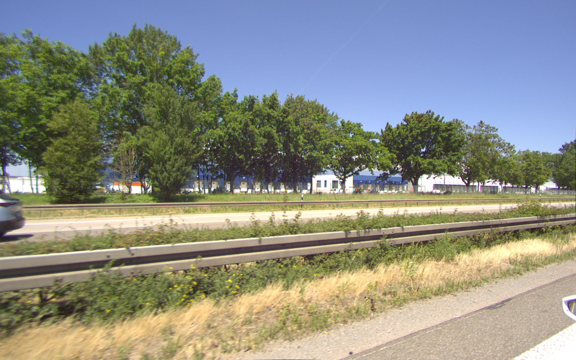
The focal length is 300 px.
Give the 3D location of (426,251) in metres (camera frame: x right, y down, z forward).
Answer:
(2.56, 1.25, 5.55)

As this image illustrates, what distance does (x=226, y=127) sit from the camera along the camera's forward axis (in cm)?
3361

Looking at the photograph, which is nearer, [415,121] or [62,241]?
[62,241]

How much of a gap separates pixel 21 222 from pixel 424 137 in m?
61.0

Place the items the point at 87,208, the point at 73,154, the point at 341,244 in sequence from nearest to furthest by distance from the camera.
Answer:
the point at 341,244, the point at 87,208, the point at 73,154

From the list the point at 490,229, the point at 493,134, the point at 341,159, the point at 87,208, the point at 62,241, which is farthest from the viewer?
the point at 493,134

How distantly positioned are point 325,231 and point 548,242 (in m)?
6.62

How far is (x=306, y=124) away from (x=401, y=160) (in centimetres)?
2547

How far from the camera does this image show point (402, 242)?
17.7 ft

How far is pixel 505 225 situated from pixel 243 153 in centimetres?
3051

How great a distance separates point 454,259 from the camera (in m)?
5.65

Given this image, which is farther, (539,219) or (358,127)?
(358,127)

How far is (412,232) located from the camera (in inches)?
218

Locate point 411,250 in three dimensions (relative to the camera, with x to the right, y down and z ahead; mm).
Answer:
(2143, 1148, 5202)

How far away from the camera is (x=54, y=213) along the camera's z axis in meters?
8.80

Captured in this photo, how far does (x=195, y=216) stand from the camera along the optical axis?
16.1m

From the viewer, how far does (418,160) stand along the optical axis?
2206 inches

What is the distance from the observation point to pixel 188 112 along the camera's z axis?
24732mm

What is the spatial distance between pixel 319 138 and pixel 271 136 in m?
8.57

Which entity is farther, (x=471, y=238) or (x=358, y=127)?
(x=358, y=127)

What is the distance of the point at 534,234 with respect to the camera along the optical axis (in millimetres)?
8045

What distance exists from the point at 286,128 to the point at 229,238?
3400 centimetres

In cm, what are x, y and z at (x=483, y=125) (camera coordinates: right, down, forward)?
(4421, -1239, 6758)
